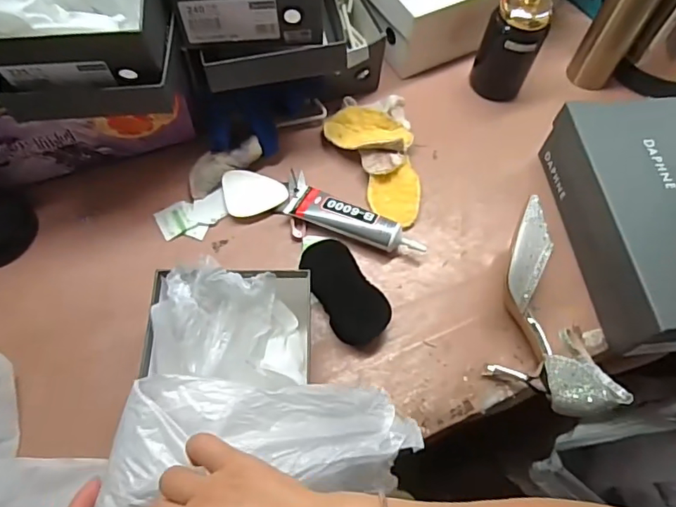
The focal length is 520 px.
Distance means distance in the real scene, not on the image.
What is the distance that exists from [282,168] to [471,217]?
0.255 meters

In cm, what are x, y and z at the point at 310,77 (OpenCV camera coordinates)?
(-3.7, -23.5, 69.4)

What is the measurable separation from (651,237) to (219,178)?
506 mm

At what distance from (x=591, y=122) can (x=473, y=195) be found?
0.162 metres

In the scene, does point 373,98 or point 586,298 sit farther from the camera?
point 373,98

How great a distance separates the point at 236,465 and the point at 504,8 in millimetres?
638

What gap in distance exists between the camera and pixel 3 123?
0.566 metres

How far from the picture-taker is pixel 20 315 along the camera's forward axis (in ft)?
2.038

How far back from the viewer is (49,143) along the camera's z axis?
0.611 metres

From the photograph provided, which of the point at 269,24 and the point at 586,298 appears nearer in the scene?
the point at 269,24

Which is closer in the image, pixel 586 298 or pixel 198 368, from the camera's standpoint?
pixel 198 368

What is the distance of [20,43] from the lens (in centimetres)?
47.7

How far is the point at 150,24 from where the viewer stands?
0.485 m

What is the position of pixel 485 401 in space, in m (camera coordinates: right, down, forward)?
(0.159, 0.161, 0.564)

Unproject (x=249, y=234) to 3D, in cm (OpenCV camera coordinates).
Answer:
(-11.1, -2.4, 65.1)

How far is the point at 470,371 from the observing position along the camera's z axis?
58.1cm

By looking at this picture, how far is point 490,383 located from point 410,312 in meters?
0.117

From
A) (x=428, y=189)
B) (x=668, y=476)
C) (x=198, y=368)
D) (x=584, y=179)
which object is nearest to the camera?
(x=198, y=368)

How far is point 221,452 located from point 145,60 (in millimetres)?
368

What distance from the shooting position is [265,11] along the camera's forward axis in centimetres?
54.3

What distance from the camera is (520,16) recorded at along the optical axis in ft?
2.190

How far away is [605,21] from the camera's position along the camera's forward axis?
2.357 ft

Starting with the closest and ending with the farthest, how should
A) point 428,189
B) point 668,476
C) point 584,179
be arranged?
point 584,179
point 428,189
point 668,476
